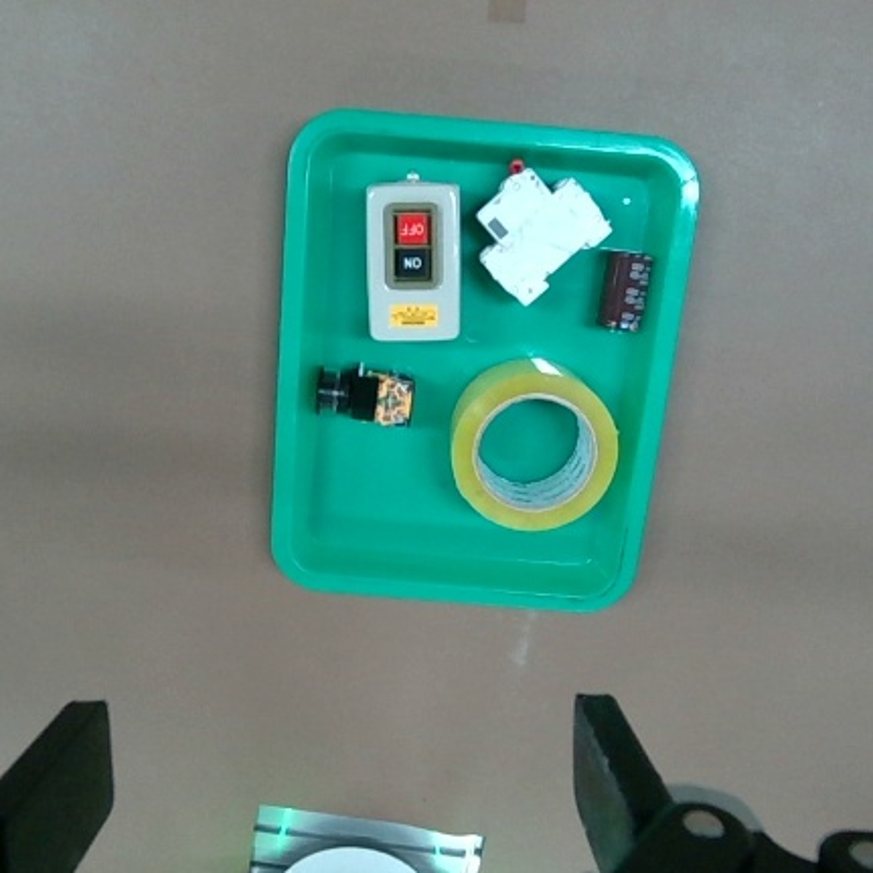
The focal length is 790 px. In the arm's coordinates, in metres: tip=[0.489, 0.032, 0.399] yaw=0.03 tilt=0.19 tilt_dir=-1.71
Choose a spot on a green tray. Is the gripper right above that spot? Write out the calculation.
Green tray: pixel (373, 519)
Spot straight below the gripper: (397, 347)
Error right in the picture ≈ -0.020 m
Error up in the picture ≈ -0.129 m
Picture right, in the arm's axes = (cos(yaw), sin(yaw)) = (cos(0.03), sin(0.03)) = (1.000, 0.030)
Picture up, in the arm's axes = (-sin(yaw), cos(yaw)) = (-0.030, 1.000)
Move = error right × picture right + error up × picture up = -0.020 × (1.000, 0.030) + (-0.129) × (-0.030, 1.000) = (-0.016, -0.130) m
Target = tip + move = (0.489, 0.032) + (-0.016, -0.130) = (0.473, -0.098) m
Length of the move = √((-0.016)² + (-0.130)²) = 0.131 m
Lined up (within 0.02 m)? 0.131 ≥ 0.02, so no
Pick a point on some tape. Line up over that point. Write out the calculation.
Tape: pixel (547, 503)
Spot straight below the gripper: (397, 347)
Error right in the picture ≈ 0.102 m
Error up in the picture ≈ -0.103 m
Picture right, in the arm's axes = (cos(yaw), sin(yaw)) = (cos(0.03), sin(0.03)) = (1.000, 0.030)
Picture up, in the arm's axes = (-sin(yaw), cos(yaw)) = (-0.030, 1.000)
Move = error right × picture right + error up × picture up = 0.102 × (1.000, 0.030) + (-0.103) × (-0.030, 1.000) = (0.105, -0.100) m
Target = tip + move = (0.489, 0.032) + (0.105, -0.100) = (0.594, -0.068) m
Length of the move = √(0.105² + (-0.100)²) = 0.145 m
Lined up to begin with (within 0.02 m)? 0.145 ≥ 0.02, so no
